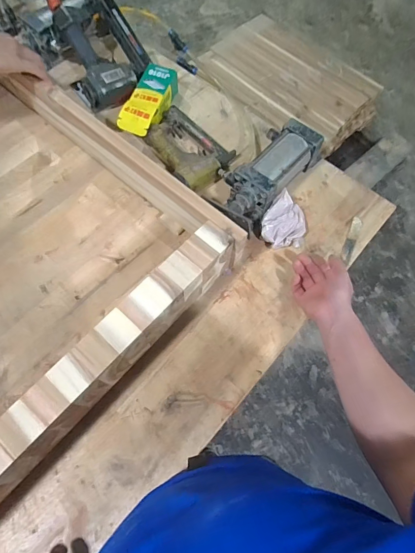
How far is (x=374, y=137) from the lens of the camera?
1648 millimetres

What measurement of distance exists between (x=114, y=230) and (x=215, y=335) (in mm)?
266

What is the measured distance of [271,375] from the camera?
1.34 meters

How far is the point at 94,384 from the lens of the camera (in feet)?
1.47

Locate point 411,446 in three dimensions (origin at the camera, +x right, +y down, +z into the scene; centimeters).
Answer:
(21.1, 17.6, 36.3)

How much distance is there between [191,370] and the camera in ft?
1.79

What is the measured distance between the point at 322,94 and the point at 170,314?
1.30 meters

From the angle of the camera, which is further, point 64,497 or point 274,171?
point 274,171

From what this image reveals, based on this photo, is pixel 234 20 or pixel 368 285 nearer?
pixel 368 285

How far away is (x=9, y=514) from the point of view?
0.46 meters

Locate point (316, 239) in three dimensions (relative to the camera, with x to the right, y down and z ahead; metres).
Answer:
(0.201, -0.068, 0.644)

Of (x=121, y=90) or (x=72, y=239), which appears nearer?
(x=72, y=239)

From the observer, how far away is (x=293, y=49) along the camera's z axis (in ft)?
5.02

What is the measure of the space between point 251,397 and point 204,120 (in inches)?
38.65

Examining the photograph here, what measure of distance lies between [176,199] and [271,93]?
3.742ft

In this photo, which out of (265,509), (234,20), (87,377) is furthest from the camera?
(234,20)

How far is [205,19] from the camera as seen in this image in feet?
6.64

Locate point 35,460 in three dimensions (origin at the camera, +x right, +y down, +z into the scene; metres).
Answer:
(-0.221, 0.237, 0.452)

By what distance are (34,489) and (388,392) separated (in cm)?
47.3

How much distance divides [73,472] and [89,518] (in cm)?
6.1

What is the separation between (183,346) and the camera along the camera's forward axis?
1.830ft

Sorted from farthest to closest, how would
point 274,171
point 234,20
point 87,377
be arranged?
1. point 234,20
2. point 274,171
3. point 87,377

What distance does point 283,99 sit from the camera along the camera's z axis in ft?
4.74
